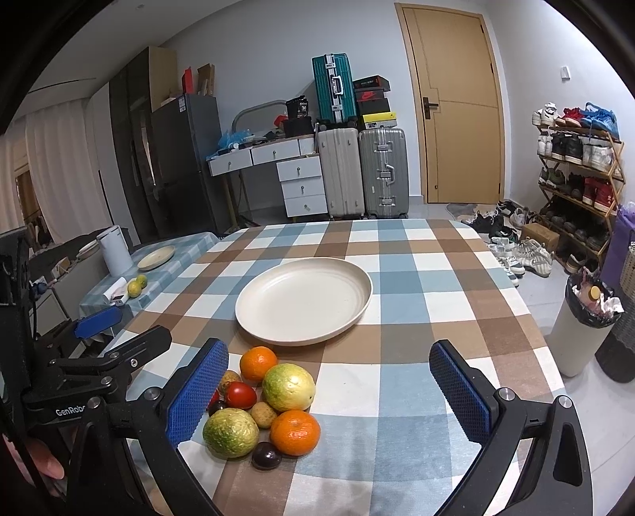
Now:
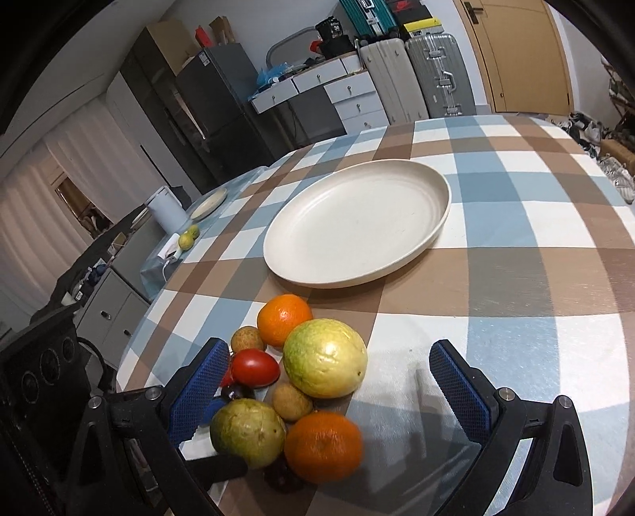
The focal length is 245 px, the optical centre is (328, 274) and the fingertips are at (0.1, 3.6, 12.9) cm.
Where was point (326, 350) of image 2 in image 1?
[293, 380]
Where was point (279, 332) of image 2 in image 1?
[258, 369]
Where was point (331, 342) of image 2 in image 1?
[297, 376]
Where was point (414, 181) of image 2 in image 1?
[348, 277]
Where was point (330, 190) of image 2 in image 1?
[285, 274]
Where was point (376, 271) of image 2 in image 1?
[320, 336]
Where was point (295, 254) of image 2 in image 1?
[261, 319]
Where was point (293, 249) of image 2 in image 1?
[260, 316]
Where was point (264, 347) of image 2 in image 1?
[245, 382]
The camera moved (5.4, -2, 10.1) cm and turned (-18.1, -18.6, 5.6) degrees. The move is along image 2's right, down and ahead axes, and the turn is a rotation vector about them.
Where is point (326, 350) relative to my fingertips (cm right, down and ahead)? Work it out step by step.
Same point in image 1: (293, 380)
Lens distortion: small
Corrected for the turn = (293, 380) rotated by (18.1, 18.6, -5.6) degrees = (380, 296)
Disparity in x = 380 - 326 = 54 px
Pixels from centre = 380 - 328 = 52 px
Depth = (focal length * move right - pixels from centre * move ahead) / disparity = (245 * 5.4 - 52 * 10.1) / 54 = (1323 - 525.2) / 54 = 797.8 / 54 = 14.8 cm
Right of the camera ≈ -0.2 cm
Down from the camera ≈ 4.7 cm
Offset = (right, down, depth) - fingertips = (-0.2, 4.7, 14.8) - (0.1, 3.6, 12.9) = (-0.3, 1.1, 1.9) cm
Between the fingers? maybe
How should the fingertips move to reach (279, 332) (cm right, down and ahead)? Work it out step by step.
Same point in image 1: (258, 369)
Lens distortion: too large to triangulate
Estimated depth ≈ 18.1 cm
Right of the camera ≈ -3.8 cm
Down from the camera ≈ 4.4 cm
Offset = (right, down, depth) - fingertips = (-3.8, 4.4, 18.1) - (0.1, 3.6, 12.9) = (-3.9, 0.8, 5.2) cm
Between the fingers? no
